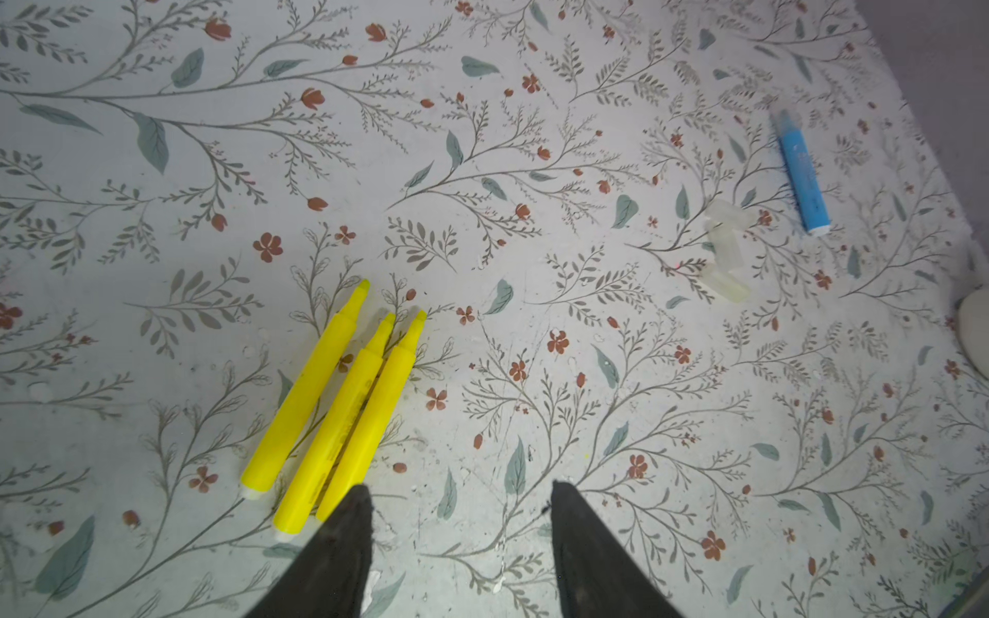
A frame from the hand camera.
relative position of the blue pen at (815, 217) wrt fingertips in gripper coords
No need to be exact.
Should be 31 cm right, 1 cm up and 25 cm forward.

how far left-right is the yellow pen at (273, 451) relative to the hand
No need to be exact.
It comes to 10 cm left.

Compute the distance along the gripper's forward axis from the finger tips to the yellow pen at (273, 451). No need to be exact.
The yellow pen at (273, 451) is 6 cm ahead.

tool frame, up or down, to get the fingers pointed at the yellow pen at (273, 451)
To aim directly at the yellow pen at (273, 451), the end effector must shift, in its own frame, down.

